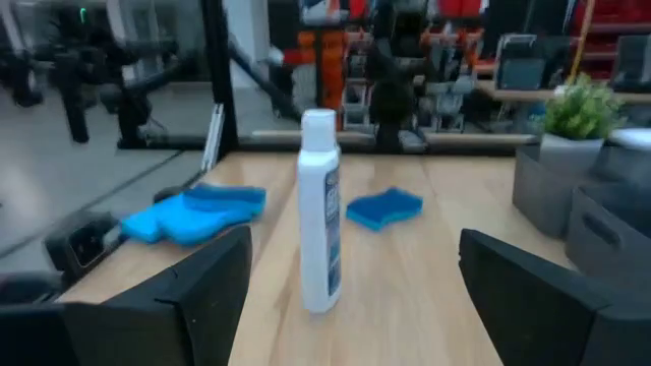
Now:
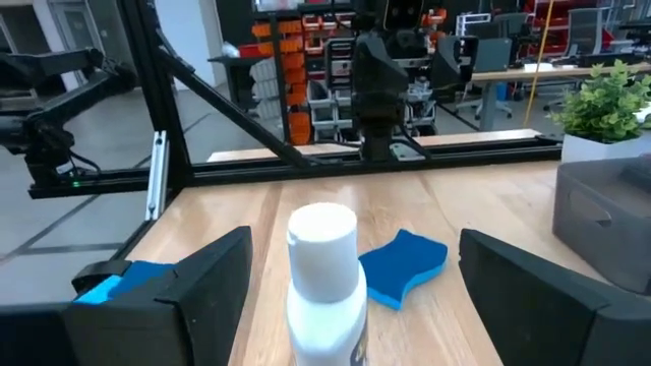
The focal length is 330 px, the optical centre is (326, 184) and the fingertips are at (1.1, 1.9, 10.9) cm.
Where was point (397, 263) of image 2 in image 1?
[383, 205]
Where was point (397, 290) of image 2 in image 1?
[379, 217]
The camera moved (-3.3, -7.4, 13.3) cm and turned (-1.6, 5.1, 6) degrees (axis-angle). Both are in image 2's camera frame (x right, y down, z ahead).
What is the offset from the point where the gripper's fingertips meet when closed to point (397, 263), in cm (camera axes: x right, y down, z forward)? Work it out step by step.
Same point in image 1: (383, 205)
Lens distortion: small
Without the rotation = (383, 205) rotated by (1.6, -5.1, -6) degrees = (355, 191)
Parallax in y = 191 - 263 = -72 px
Pixels from centre = 191 - 184 = 7 px
Depth = (focal length * move down - pixels from centre * move ahead) / parallax = (330 * (-7.4) - 7 * 13.3) / (-72) = (-2442 - 93.1) / (-72) = -2535.1 / (-72) = 35.2 cm
Right of the camera = (x - centre x) * depth / focal length = (397 - 326) * 35.2 / 330 = 7.6 cm
Down from the camera = (y - centre y) * depth / focal length = (263 - 184) * 35.2 / 330 = 8.4 cm
Offset = (right, down, depth) - fingertips = (7.6, 8.4, 35.2) - (1.1, 1.9, 10.9) = (6.5, 6.5, 24.3) cm
Between the fingers? no
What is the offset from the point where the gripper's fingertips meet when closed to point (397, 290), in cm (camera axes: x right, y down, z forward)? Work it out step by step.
Same point in image 1: (379, 217)
Lens distortion: small
Without the rotation = (379, 217) rotated by (1.6, -5.1, -6) degrees = (352, 203)
Parallax in y = 203 - 290 = -87 px
Pixels from centre = 203 - 184 = 19 px
Depth = (focal length * move down - pixels from centre * move ahead) / parallax = (330 * (-7.4) - 19 * 13.3) / (-87) = (-2442 - 252.7) / (-87) = -2694.7 / (-87) = 31.0 cm
Right of the camera = (x - centre x) * depth / focal length = (397 - 326) * 31.0 / 330 = 6.7 cm
Down from the camera = (y - centre y) * depth / focal length = (290 - 184) * 31.0 / 330 = 10.0 cm
Offset = (right, down, depth) - fingertips = (6.7, 10.0, 31.0) - (1.1, 1.9, 10.9) = (5.6, 8.1, 20.1) cm
Between the fingers? no
